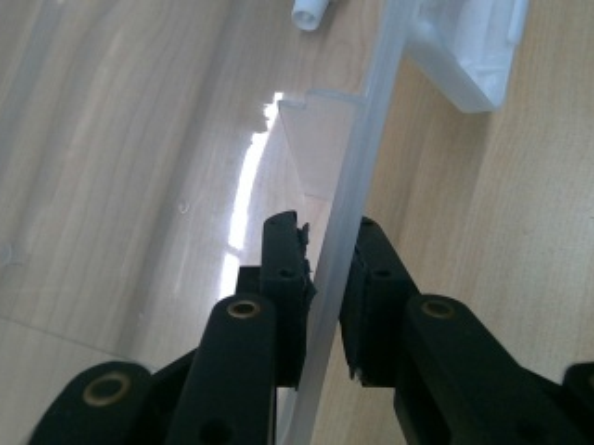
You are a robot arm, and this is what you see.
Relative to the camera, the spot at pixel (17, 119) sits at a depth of 197 mm.
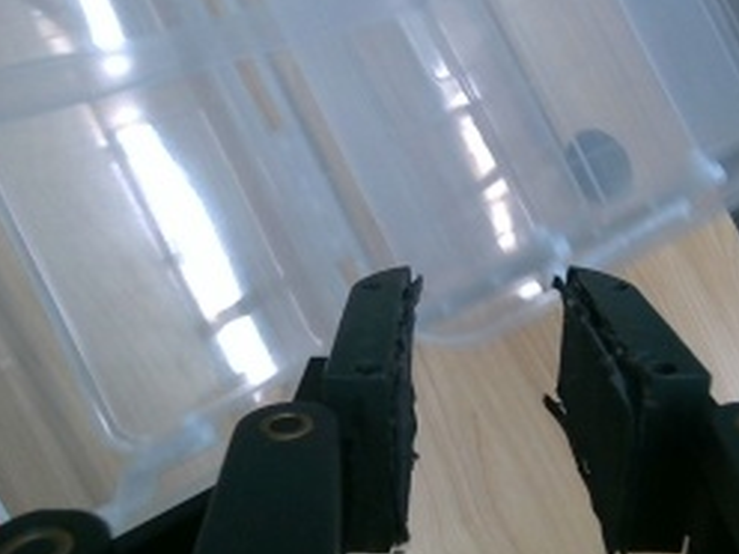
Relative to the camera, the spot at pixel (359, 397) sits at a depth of 76 mm.
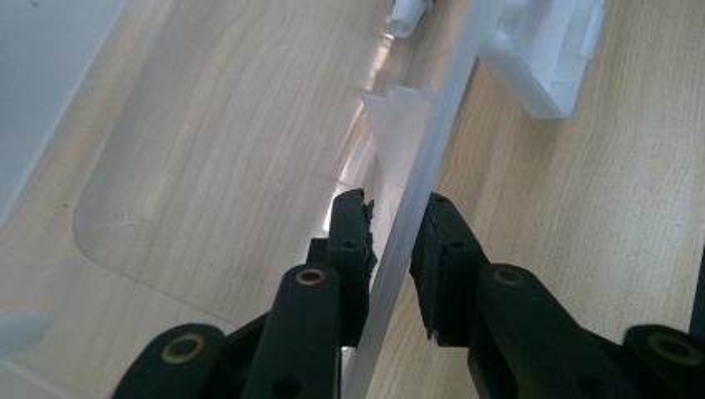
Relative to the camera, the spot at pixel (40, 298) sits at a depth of 192 mm.
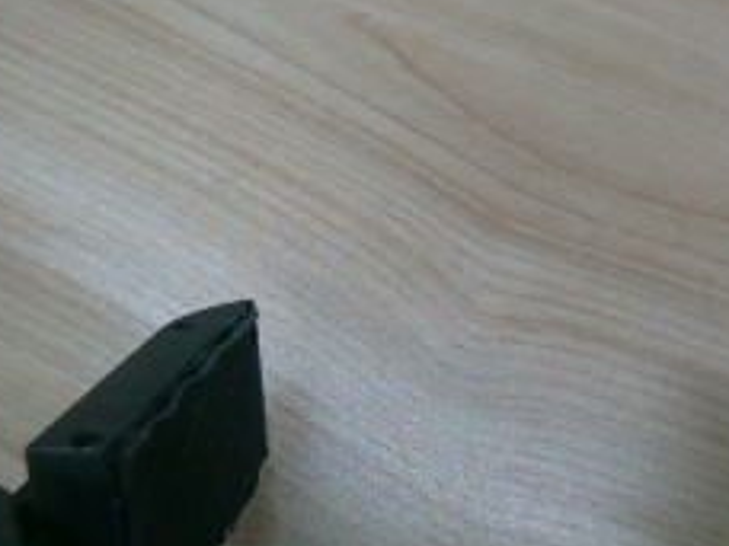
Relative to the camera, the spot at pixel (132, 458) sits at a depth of 66 mm.
